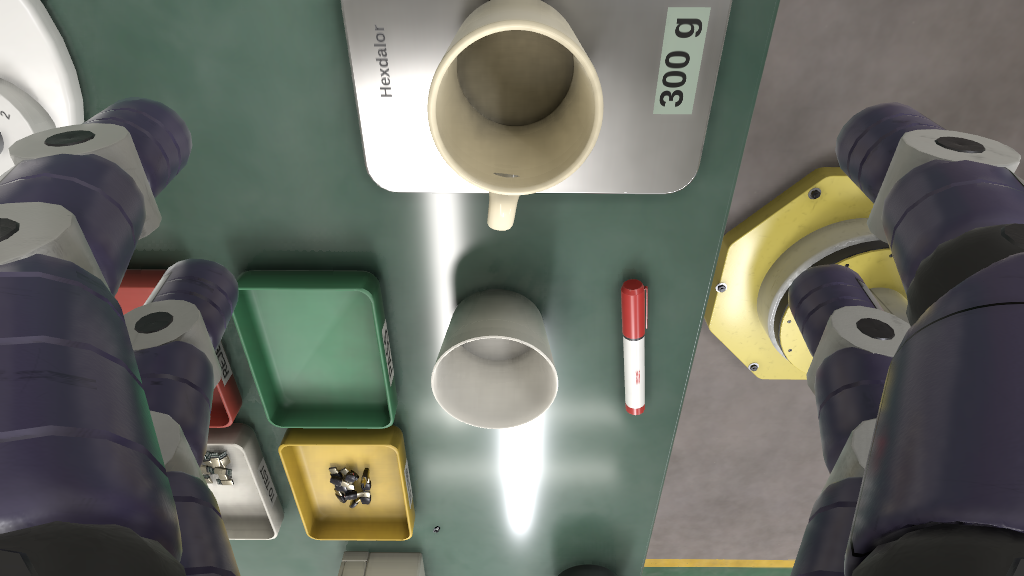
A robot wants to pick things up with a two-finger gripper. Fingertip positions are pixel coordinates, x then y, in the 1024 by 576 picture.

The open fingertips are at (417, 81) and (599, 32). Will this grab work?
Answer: Yes

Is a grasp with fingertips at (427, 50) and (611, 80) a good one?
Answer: Yes

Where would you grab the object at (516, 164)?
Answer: [[439, 50], [593, 60]]

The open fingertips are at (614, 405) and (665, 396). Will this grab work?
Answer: No

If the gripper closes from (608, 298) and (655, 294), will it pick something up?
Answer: No

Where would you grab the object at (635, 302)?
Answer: [[609, 348], [654, 345]]

